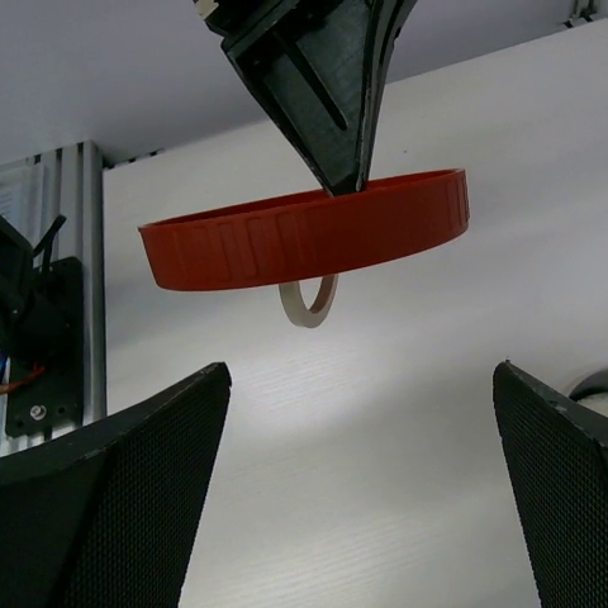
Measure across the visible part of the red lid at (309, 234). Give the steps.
True span: about 9.7 cm
Endpoints: (150, 262), (467, 208)
Span in the image = sqrt((467 - 150)^2 + (262 - 208)^2) = 322 px
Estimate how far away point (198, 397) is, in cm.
12.5
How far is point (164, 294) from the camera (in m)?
0.523
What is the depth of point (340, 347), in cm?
46.6
